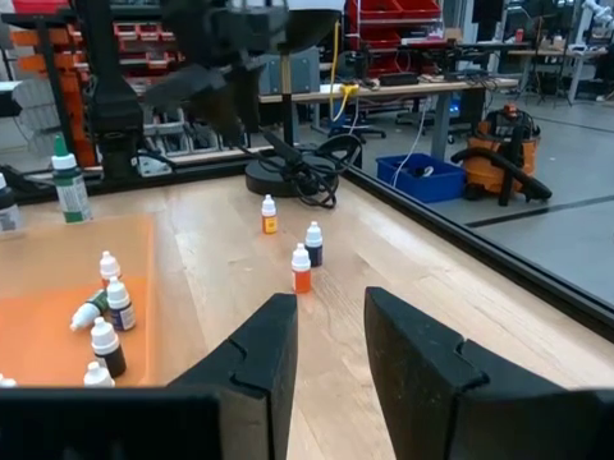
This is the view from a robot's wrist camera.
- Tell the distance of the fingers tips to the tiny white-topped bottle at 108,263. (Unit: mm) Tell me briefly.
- The separation between the fingertips and the tiny white-topped bottle at 108,263 measures 310 millimetres.
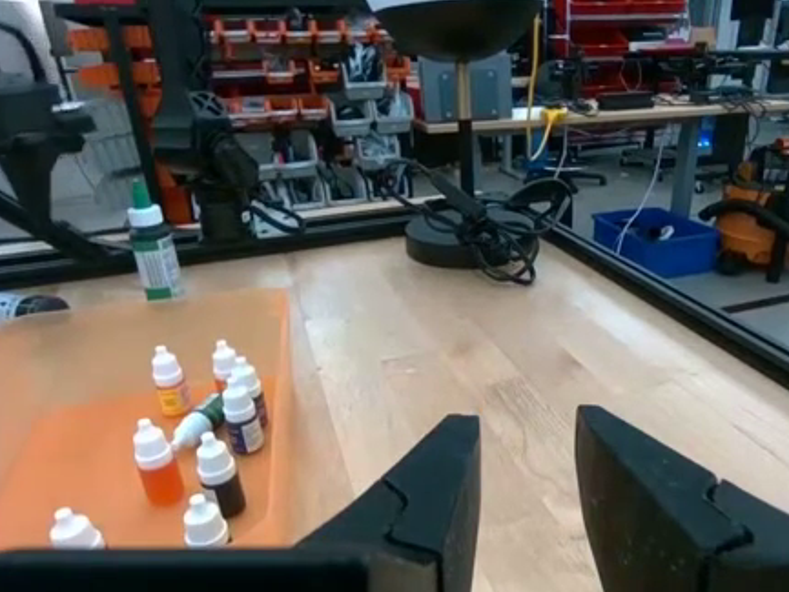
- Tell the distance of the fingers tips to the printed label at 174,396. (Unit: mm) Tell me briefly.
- The separation between the fingertips and the printed label at 174,396 measures 345 millimetres.
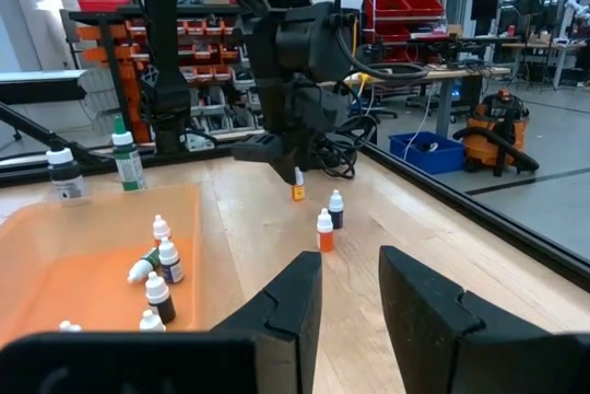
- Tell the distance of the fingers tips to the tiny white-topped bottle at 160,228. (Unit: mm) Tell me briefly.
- The separation between the fingertips and the tiny white-topped bottle at 160,228 measures 314 millimetres.
